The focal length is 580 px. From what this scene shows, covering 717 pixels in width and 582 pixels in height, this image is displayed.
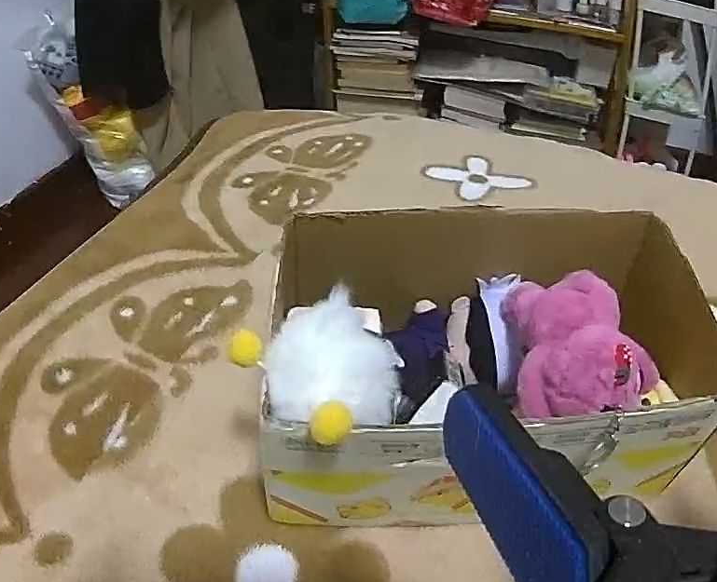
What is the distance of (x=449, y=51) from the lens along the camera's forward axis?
1.219 meters

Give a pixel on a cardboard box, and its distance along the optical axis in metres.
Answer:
[473,259], 0.357 metres

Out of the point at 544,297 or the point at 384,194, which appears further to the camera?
the point at 384,194

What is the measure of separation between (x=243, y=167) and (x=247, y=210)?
95 millimetres

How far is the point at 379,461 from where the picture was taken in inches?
9.70

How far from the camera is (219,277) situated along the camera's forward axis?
0.463m

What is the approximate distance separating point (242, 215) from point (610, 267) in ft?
1.100

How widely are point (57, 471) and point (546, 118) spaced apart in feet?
4.056

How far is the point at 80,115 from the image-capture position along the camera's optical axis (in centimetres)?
109.0

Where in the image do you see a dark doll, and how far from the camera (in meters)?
(426, 361), 0.359 meters

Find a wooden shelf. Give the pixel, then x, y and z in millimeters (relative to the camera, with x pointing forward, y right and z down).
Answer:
(556, 24), at (1081, 451, -533)

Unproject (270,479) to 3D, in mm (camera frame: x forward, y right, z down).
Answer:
(260, -37, 89)

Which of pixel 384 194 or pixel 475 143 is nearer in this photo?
pixel 384 194

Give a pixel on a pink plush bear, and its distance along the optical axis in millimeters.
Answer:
(575,352), 263 millimeters

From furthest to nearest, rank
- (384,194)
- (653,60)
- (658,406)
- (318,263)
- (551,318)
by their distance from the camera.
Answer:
(653,60) → (384,194) → (318,263) → (551,318) → (658,406)

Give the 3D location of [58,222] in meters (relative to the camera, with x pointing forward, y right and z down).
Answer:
(1.274, -0.735, -0.164)

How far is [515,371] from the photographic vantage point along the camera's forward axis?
0.341 m

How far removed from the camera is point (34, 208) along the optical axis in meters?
1.202

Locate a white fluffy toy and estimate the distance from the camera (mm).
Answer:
(333, 371), 229 mm

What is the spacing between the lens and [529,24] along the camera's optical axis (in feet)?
3.596

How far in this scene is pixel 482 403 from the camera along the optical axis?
0.109m

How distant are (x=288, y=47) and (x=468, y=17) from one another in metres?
0.432
